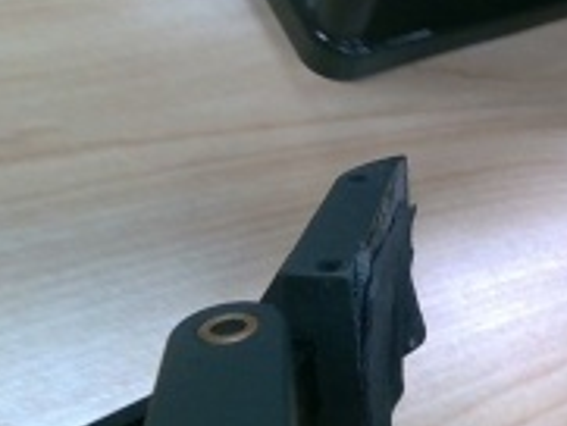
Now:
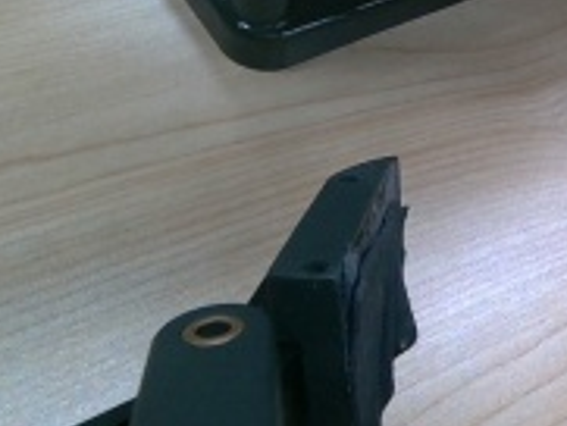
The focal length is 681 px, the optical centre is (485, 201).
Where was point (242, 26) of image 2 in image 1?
[320, 36]
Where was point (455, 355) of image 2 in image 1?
[487, 367]
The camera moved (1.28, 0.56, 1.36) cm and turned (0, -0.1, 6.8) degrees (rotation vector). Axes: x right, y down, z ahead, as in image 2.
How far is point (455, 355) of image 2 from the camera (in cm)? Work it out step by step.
In image 1: (487, 367)
Lens distortion: small
Without the rotation = (487, 367) rotated by (0, 0.1, -6.8) degrees = (508, 366)
Disparity in x = 508 − 455 = 53 px
Pixels from centre = 508 − 485 = 23 px
Depth = (focal length × move right − pixels from centre × move ahead) ÷ disparity = (681 × 1.28 − 23 × 1.36) ÷ 53 = (871.68 − 31.28) ÷ 53 = 840.4 ÷ 53 = 15.9 cm
